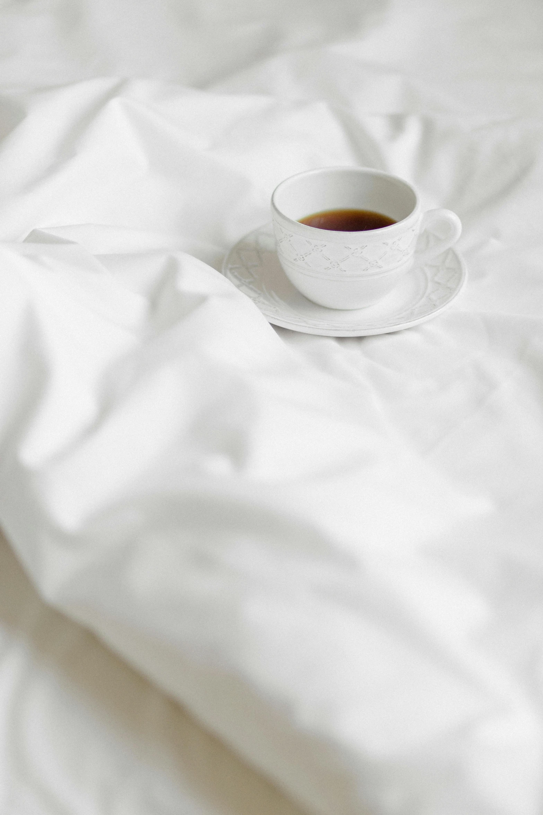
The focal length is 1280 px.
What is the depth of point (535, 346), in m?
0.745
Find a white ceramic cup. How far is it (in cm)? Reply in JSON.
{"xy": [352, 252], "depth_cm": 75.4}
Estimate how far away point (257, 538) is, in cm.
56.5
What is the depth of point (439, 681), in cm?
53.7
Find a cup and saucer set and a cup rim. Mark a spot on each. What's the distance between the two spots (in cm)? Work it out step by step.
Cup and saucer set: at (349, 255), depth ≈ 75.5 cm
Cup rim: at (341, 233), depth ≈ 75.0 cm
Difference across the image ≈ 1.3 cm
Depth difference = 75.5 - 75.0 = 0.5 cm
Total distance = √(difference across the image² + depth difference²) = √(1.3² + 0.5²) = 1.4 cm
